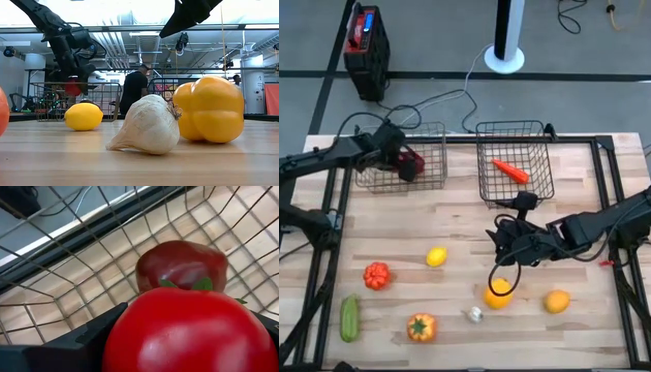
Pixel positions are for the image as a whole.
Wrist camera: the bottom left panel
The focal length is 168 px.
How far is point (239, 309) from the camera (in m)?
0.066
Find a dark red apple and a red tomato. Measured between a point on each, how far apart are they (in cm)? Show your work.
Dark red apple: pixel (181, 263), depth ≈ 13.3 cm
Red tomato: pixel (186, 333), depth ≈ 5.6 cm
Offset across the image ≈ 3.2 cm
Depth offset = 13.3 - 5.6 = 7.7 cm
Straight-line distance = √(offset across the image² + depth offset²) = √(3.2² + 7.7²) = 8.3 cm
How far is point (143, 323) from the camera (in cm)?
6.2
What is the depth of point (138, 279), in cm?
14.7
